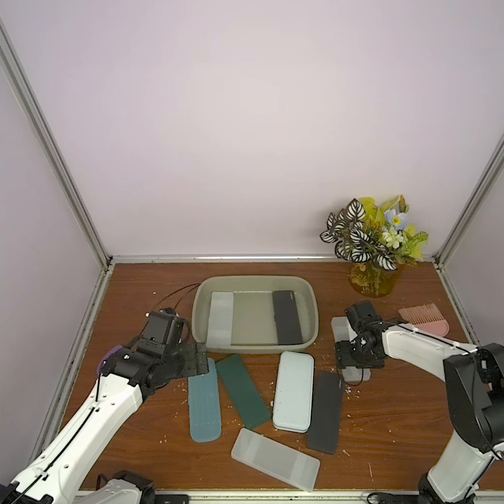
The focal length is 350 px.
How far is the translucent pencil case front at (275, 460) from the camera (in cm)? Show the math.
Real size: about 20.2 cm
Endpoints: (233, 441), (317, 478)
Size in pixels = sqrt((317 - 233)^2 + (478 - 441)^2) = 92 px
Distance from the camera = focal length * real size / size in pixels = 350 * 20.2 / 92 = 76.8 cm
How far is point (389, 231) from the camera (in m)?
0.96
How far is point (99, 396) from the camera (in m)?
0.51
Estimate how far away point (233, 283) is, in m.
1.09
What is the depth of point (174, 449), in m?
0.84
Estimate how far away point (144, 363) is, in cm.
55.9
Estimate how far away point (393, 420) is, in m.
0.89
